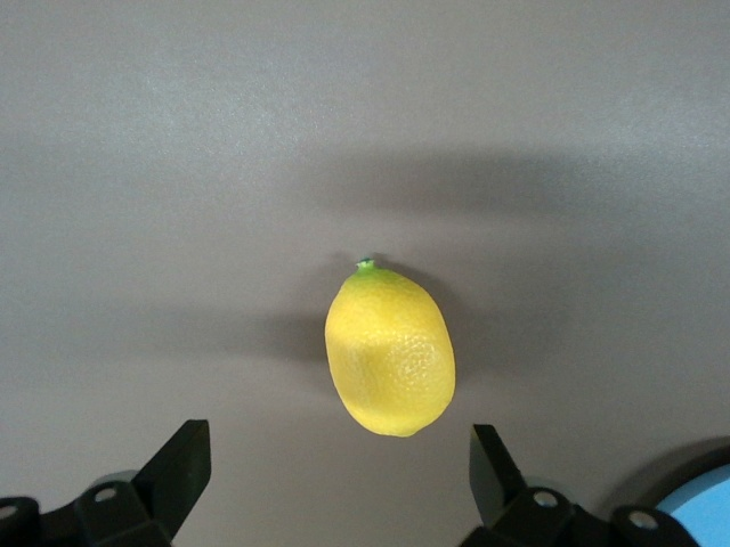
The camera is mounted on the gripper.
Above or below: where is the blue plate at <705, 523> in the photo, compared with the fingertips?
Below.
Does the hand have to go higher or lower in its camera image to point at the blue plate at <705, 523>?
Down.
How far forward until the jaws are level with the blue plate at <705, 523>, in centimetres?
11.5 cm.
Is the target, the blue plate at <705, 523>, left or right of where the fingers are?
Right.
